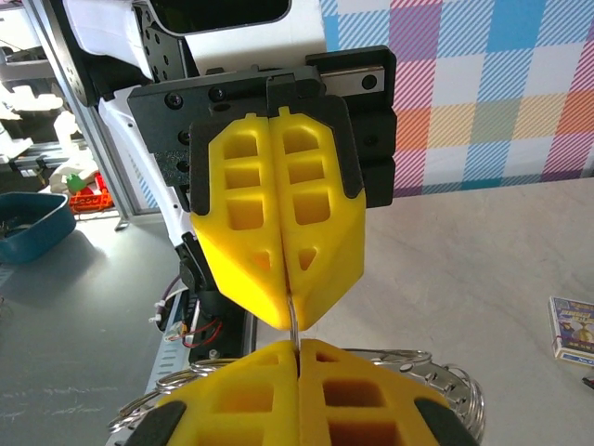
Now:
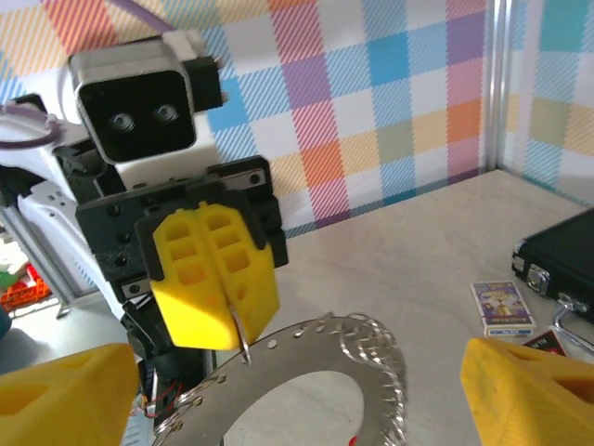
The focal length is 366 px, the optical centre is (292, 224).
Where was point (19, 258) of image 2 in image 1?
[90, 166]
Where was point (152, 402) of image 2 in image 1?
[191, 333]
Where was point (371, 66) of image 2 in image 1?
[493, 27]
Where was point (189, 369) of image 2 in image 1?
[231, 312]
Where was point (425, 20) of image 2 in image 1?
out of view
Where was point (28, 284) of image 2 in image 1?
[94, 192]
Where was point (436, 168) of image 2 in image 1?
[532, 160]
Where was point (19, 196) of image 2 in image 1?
[102, 99]
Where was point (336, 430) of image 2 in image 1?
hidden
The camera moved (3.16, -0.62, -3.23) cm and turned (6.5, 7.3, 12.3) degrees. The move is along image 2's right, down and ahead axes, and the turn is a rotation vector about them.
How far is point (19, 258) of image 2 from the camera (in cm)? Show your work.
In image 1: (90, 166)
Lens distortion: small
Corrected for the turn = (90, 166) rotated by (-6.5, -7.3, -12.3) degrees = (22, 258)
Parallax in x = 22 - 19 = 3 px, too small to triangulate
Estimated depth ≈ 90.5 cm
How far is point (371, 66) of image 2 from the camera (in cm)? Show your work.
In image 1: (493, 27)
Lens distortion: small
Corrected for the turn = (493, 27) rotated by (-6.5, -7.3, -12.3) degrees = (391, 57)
Parallax in x = 391 - 371 = 20 px
Pixels from centre = 391 - 292 = 99 px
Depth = (focal length · move right - pixels from centre · move ahead) / parallax = (366 · 3.16 - 99 · (-3.23)) / 20 = (1156.56 - (-319.77)) / 20 = 1476.33 / 20 = 73.8 cm
